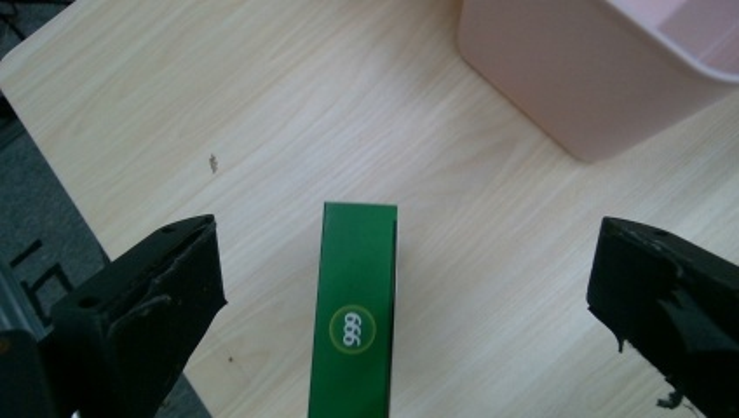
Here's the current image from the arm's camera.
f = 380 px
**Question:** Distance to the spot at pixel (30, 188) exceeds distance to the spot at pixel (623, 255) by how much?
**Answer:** Approximately 93.6 centimeters.

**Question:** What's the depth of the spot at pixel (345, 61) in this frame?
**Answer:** Around 30.9 centimeters.

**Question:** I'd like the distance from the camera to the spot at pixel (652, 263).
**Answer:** Somewhere near 7.3 centimeters.

